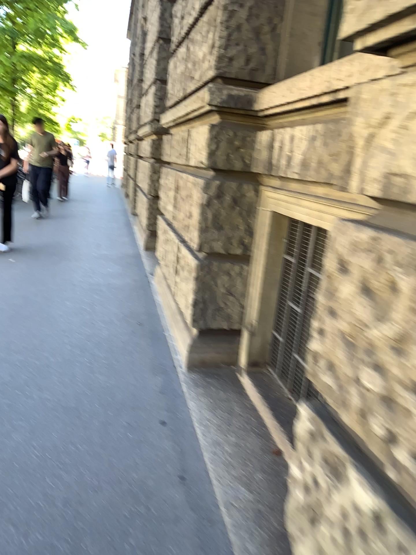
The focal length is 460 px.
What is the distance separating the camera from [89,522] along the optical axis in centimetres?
175

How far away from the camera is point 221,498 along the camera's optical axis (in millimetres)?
1930

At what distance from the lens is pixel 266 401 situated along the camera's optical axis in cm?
260

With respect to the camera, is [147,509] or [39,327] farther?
[39,327]

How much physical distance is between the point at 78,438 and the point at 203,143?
6.32ft

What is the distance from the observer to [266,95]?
2.35m

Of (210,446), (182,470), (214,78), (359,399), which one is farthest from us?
(214,78)

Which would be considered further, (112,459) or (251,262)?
(251,262)

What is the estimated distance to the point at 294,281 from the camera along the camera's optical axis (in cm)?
264

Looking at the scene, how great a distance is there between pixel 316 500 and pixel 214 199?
1948 mm

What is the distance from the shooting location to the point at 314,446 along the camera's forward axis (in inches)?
47.0

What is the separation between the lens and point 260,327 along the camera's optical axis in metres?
3.01

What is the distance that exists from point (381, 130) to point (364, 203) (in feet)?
2.05

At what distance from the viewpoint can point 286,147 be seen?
91.3 inches

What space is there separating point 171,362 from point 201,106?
1.75 metres

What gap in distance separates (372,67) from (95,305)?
328 centimetres

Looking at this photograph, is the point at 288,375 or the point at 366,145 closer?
the point at 366,145

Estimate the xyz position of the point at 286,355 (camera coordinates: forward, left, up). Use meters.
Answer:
(2.67, -0.45, -0.46)

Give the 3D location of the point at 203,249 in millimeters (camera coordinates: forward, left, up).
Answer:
(2922, 33, 168)

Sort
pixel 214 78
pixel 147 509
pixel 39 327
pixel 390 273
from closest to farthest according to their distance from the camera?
pixel 390 273 < pixel 147 509 < pixel 214 78 < pixel 39 327

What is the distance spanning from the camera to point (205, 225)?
288cm

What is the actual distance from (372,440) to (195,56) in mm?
3150

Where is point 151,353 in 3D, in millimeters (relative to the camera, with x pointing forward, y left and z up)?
(3316, 410, -555)
